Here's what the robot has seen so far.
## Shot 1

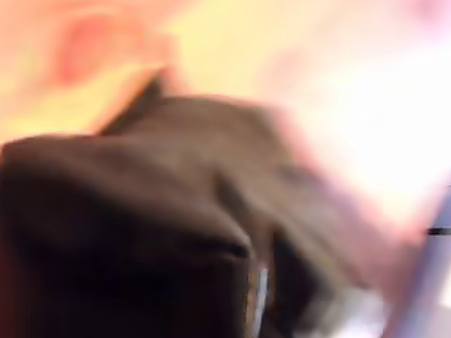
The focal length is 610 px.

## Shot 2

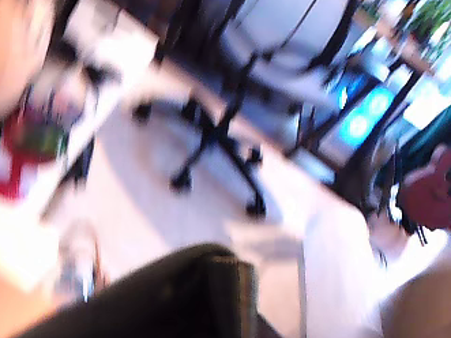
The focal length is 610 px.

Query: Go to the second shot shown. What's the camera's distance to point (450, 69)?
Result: roughly 448.8 cm
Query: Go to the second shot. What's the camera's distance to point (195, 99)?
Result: roughly 312.9 cm
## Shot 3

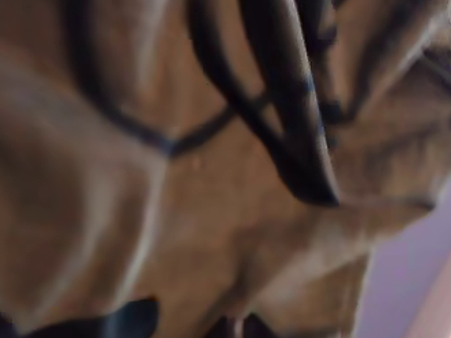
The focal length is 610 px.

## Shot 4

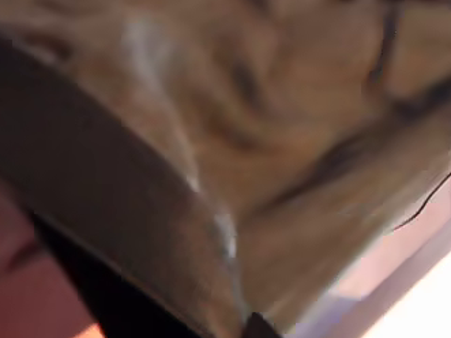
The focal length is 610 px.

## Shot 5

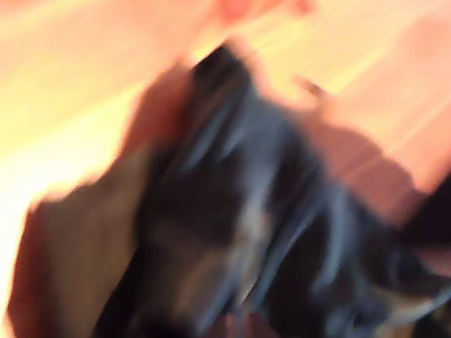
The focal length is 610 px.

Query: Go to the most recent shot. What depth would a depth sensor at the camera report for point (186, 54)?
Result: roughly 27.7 cm
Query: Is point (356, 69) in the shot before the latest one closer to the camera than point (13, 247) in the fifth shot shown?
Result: no
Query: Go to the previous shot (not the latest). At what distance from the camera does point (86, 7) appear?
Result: roughly 20.5 cm
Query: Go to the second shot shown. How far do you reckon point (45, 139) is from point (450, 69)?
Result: roughly 388.7 cm
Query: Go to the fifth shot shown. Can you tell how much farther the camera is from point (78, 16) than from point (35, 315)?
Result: roughly 4.4 cm
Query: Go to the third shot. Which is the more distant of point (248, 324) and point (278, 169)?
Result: point (278, 169)
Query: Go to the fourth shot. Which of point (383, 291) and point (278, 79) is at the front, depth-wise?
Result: point (278, 79)
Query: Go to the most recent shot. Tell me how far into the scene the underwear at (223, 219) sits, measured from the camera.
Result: roughly 22.2 cm
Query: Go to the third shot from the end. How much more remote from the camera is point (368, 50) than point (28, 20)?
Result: roughly 6.5 cm
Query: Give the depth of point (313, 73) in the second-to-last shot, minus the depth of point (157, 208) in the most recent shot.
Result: 5.4 cm
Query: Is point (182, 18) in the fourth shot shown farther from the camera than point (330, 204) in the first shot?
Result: no
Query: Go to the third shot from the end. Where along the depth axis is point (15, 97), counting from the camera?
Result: roughly 12.5 cm
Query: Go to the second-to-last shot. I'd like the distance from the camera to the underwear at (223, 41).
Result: roughly 24.7 cm
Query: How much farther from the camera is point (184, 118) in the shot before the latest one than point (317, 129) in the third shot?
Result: 5.6 cm
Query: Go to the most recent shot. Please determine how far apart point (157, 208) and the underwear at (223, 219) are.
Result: roughly 2.4 cm
